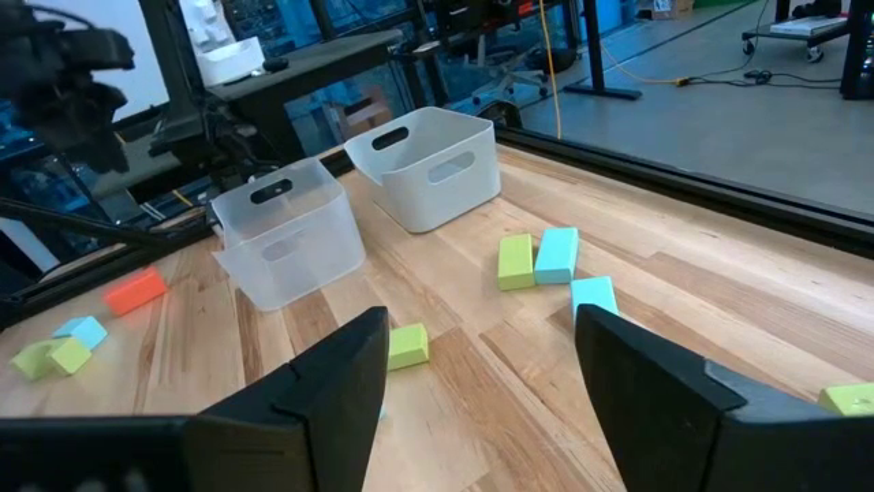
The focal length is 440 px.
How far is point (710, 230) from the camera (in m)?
0.36
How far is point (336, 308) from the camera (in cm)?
42.6
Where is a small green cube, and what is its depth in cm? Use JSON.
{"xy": [407, 339], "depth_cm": 33.8}
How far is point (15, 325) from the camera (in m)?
0.61
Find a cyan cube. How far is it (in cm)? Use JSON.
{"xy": [83, 328], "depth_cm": 48.8}
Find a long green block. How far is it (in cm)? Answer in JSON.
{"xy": [516, 248], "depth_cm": 39.7}
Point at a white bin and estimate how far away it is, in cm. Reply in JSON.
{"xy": [292, 239], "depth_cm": 42.6}
